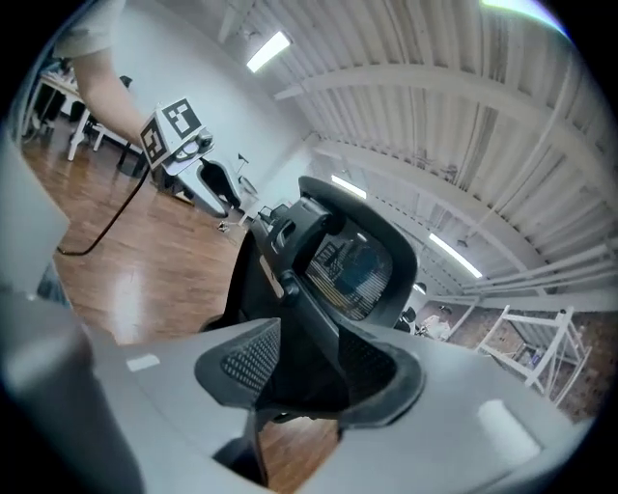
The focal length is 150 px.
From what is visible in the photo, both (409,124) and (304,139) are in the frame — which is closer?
(409,124)

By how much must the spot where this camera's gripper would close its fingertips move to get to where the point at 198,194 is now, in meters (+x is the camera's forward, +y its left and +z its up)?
(0.075, 0.162, 0.133)

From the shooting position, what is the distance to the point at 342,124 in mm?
2503

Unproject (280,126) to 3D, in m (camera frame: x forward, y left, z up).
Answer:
(2.975, 0.740, 2.981)

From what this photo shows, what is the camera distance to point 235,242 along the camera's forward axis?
2.477m

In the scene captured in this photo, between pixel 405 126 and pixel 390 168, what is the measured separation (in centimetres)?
79.5

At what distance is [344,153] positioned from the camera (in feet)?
9.603

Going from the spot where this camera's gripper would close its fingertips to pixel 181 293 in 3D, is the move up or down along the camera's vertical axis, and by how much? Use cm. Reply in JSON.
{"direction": "down", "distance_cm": 35.4}

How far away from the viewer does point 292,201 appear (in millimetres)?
4554

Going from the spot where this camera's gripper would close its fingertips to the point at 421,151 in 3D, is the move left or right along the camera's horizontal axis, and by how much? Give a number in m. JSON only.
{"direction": "right", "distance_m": 1.699}

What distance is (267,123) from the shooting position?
2805 mm

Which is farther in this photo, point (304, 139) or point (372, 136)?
point (304, 139)

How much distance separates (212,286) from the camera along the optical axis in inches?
54.37

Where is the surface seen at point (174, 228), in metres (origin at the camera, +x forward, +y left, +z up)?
(1.473, 1.755, 0.247)

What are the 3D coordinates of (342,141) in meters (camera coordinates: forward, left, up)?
(3.011, -0.761, 2.540)

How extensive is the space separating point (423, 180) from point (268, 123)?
3507mm

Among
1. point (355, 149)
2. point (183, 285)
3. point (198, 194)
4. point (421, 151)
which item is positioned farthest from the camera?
point (355, 149)

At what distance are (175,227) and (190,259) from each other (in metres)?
0.580

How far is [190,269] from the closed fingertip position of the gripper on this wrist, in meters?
1.735

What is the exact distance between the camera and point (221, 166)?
0.725 ft

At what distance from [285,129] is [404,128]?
2.795 m

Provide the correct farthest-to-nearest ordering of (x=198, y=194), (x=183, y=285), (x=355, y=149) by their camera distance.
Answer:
(x=355, y=149)
(x=183, y=285)
(x=198, y=194)

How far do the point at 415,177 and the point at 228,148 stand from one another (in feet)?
12.798

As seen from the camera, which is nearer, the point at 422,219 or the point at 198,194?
the point at 198,194

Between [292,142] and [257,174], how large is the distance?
126.0 centimetres

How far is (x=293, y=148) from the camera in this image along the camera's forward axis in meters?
3.499

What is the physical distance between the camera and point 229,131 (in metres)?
2.520
